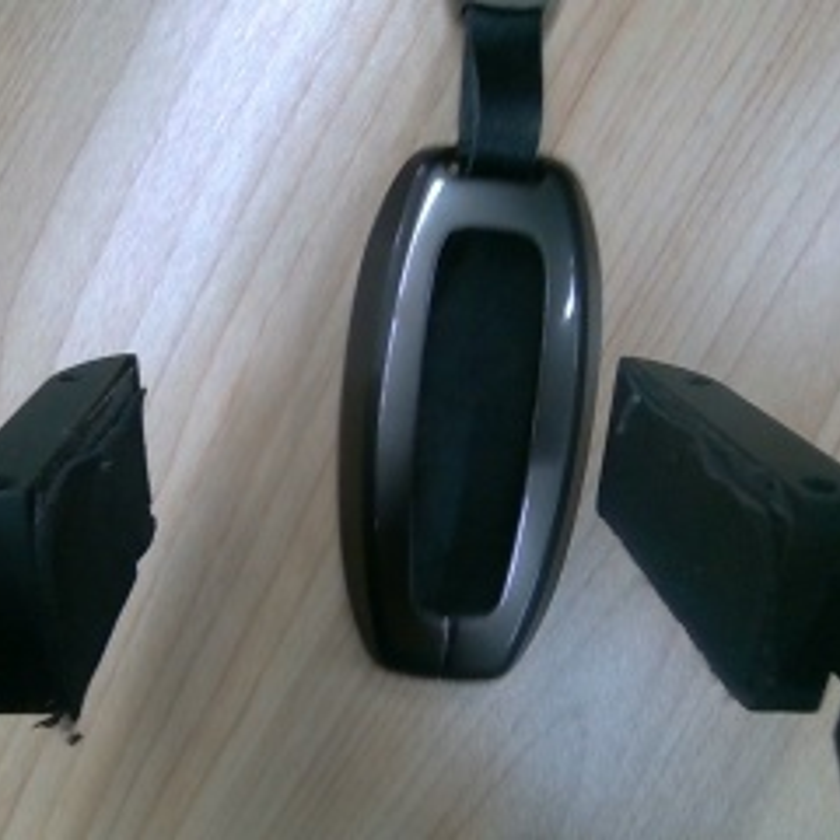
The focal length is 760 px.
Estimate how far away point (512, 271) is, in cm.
12.7
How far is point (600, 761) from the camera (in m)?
0.15
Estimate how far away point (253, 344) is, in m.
0.14
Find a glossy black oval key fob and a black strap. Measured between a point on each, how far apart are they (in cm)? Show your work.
Glossy black oval key fob: pixel (470, 365), depth ≈ 12.8 cm
Black strap: pixel (502, 54), depth ≈ 13.3 cm
Difference across the image ≈ 5.6 cm
Depth difference = 13.3 − 12.8 = 0.5 cm
Straight-line distance = √(difference across the image² + depth difference²) = √(5.6² + 0.5²) = 5.6 cm
